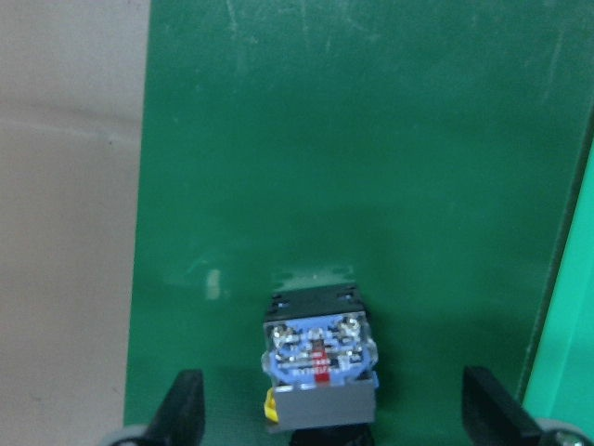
1. Say which is more distant from the camera: pixel x=383, y=316 or pixel x=92, y=230.
pixel x=92, y=230
2. So how far away from us is the belt at x=371, y=139 in this picture, in m? A rough figure will do.
0.15
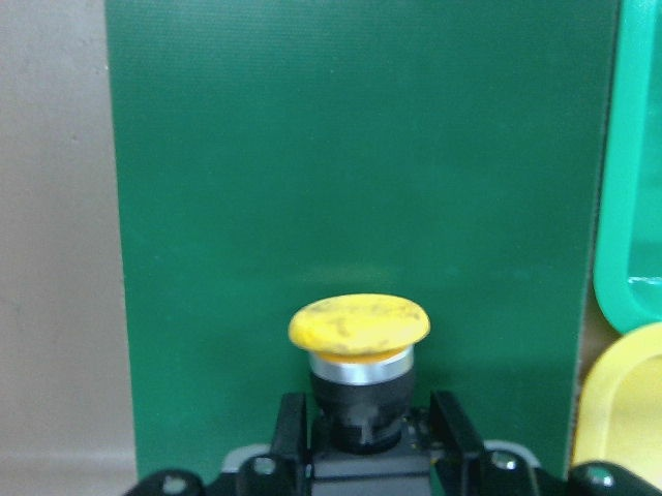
3. Say which is more distant from the camera: pixel x=415, y=324 or pixel x=540, y=377.
pixel x=540, y=377
4. So how far away from us is pixel x=291, y=137 in this picture, in m? A rough figure will do.
0.14
